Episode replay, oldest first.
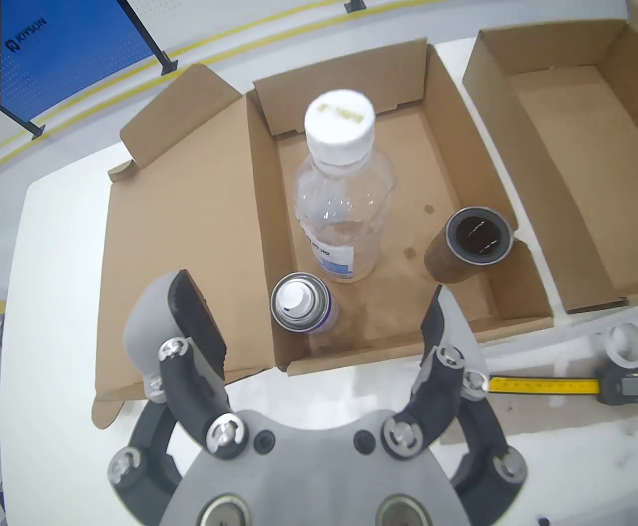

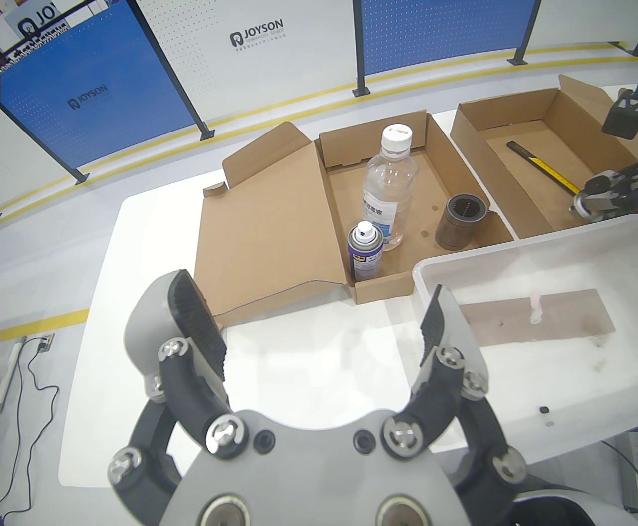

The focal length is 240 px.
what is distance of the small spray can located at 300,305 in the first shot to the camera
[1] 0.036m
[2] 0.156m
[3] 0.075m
[2] 0.156m
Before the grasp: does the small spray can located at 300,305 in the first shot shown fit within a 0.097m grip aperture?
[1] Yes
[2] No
[1] Yes
